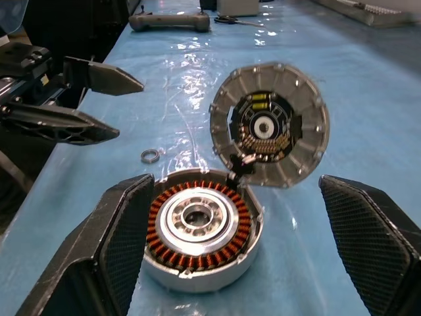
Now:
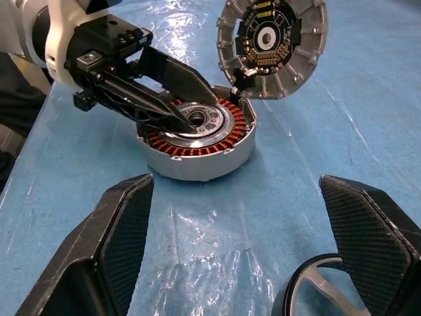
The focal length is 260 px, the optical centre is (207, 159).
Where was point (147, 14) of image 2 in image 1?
[161, 69]
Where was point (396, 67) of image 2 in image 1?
[410, 148]
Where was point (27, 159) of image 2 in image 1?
[17, 233]
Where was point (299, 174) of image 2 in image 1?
[303, 281]
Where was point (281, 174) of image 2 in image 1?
[283, 280]
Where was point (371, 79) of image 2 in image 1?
[384, 162]
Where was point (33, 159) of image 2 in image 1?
[24, 234]
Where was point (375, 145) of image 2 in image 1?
hidden
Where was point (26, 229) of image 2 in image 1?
out of view
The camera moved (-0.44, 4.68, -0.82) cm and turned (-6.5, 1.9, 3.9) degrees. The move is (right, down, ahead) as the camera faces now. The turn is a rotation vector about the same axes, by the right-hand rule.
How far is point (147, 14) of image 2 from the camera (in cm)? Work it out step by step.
In image 1: (161, 69)
Lens distortion: small
Without the rotation = (161, 69) rotated by (6.5, -1.9, -3.9) degrees = (142, 38)
Shift in y = 38 − 14 = 24 px
Pixels from centre = 38 − 159 = -121 px
Depth = (focal length × move down − pixels from centre × move ahead) / shift = (260 × 4.68 − (-121) × (-0.82)) / 24 = (1216.8 − 99.22) / 24 = 1117.58 / 24 = 46.6 cm
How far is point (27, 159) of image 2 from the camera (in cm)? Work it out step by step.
In image 1: (17, 233)
Lens distortion: small
Without the rotation = (17, 233) rotated by (6.5, -1.9, -3.9) degrees = (14, 216)
Shift in y = 216 − 159 = 57 px
Pixels from centre = 216 − 159 = 57 px
Depth = (focal length × move down − pixels from centre × move ahead) / shift = (260 × 4.68 − 57 × (-0.82)) / 57 = (1216.8 − (-46.74)) / 57 = 1263.54 / 57 = 22.2 cm
